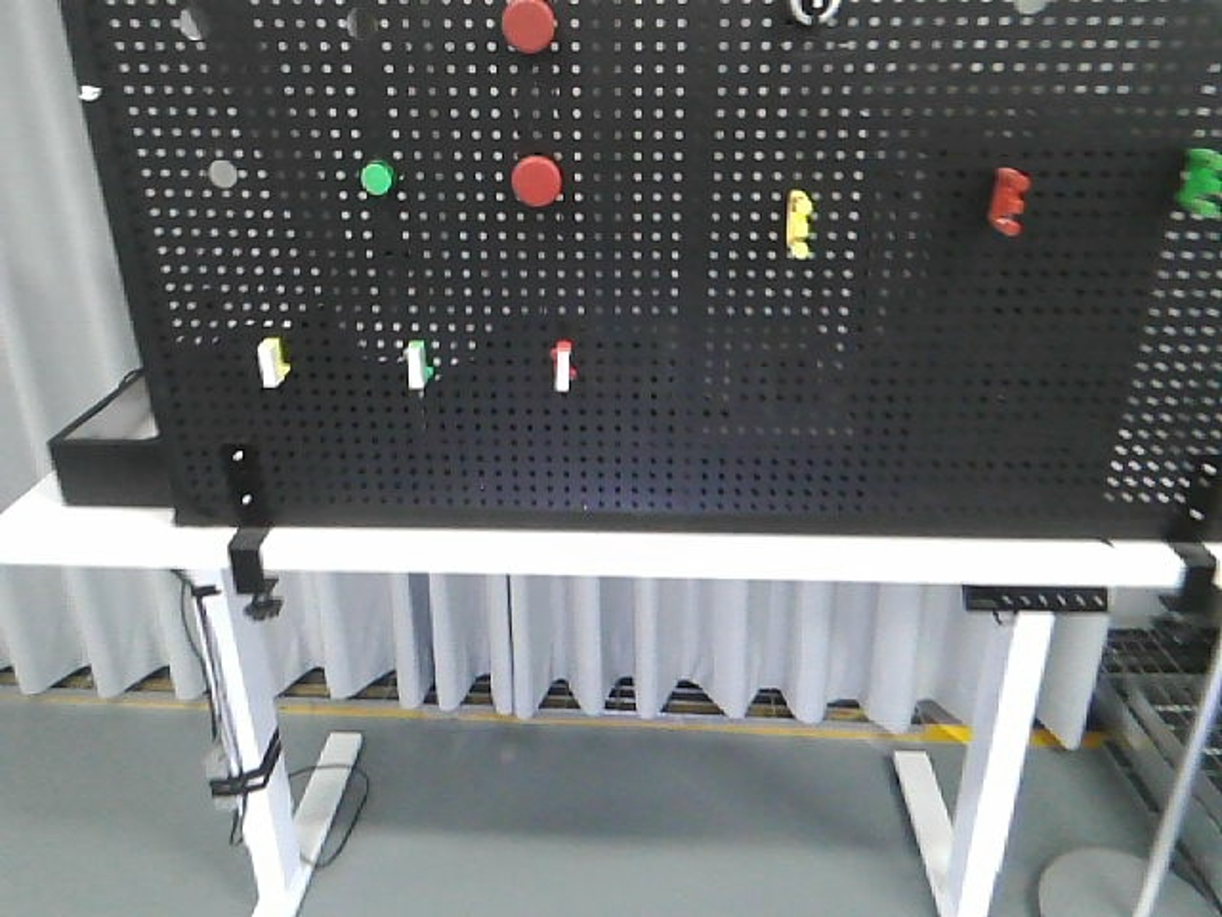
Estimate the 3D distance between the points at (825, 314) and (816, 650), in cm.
109.2
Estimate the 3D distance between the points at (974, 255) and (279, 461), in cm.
65.4
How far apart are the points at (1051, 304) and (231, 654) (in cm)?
109.9
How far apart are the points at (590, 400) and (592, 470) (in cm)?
7.0
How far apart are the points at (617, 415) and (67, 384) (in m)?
1.291
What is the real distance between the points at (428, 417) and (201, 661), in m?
1.287
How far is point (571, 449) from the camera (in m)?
0.880
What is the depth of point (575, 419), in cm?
86.6
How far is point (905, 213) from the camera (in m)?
0.782
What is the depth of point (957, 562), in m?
0.893
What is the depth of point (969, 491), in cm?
88.1
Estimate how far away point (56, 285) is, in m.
1.636
